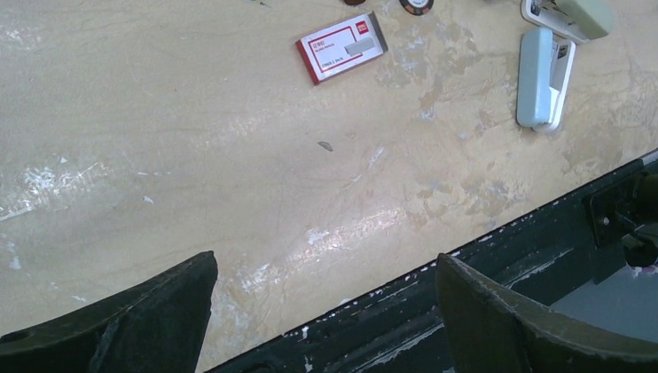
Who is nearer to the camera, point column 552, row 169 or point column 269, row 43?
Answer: point column 269, row 43
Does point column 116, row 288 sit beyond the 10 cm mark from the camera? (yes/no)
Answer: yes
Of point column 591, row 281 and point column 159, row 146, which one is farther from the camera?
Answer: point column 591, row 281
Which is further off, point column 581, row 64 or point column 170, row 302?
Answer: point column 581, row 64
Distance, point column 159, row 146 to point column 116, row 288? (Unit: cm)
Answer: 10.7 cm
